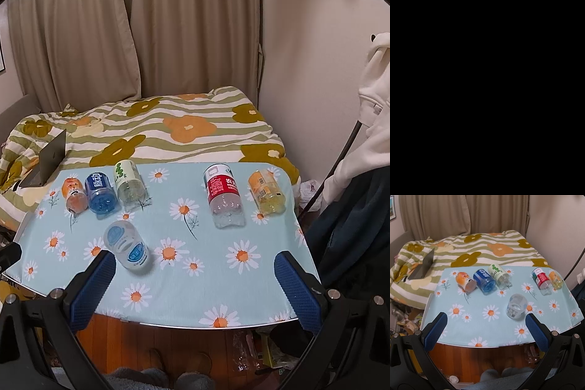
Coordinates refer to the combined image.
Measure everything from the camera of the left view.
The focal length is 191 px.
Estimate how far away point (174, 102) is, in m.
1.187
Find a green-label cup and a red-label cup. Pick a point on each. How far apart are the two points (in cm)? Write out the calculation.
Green-label cup: pixel (129, 185), depth ≈ 39.2 cm
Red-label cup: pixel (223, 194), depth ≈ 35.5 cm
Gap across the image ≈ 19.5 cm
Depth gap = 39.2 − 35.5 = 3.7 cm
Distance = √(gap across the image² + depth gap²) = √(19.5² + 3.7²) = 19.8 cm
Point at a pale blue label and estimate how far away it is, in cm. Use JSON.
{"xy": [115, 234], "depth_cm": 28.1}
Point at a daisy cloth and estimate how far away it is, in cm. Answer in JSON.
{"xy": [223, 297], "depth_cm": 28.2}
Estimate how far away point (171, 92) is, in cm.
143.8
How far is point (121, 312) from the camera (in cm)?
26.4
